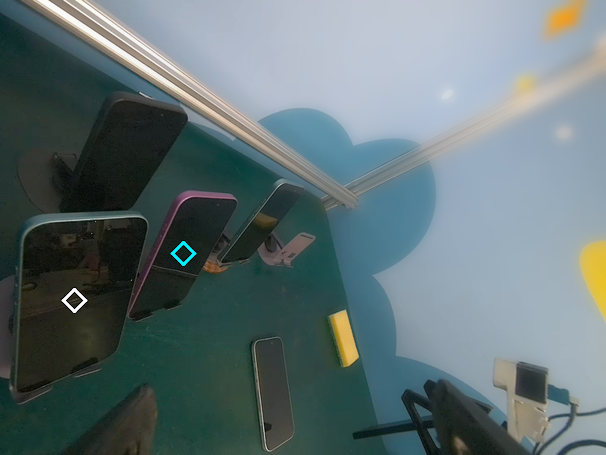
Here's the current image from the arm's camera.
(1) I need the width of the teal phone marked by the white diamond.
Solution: 3.0 in
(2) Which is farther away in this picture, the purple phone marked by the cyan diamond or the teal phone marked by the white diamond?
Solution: the purple phone
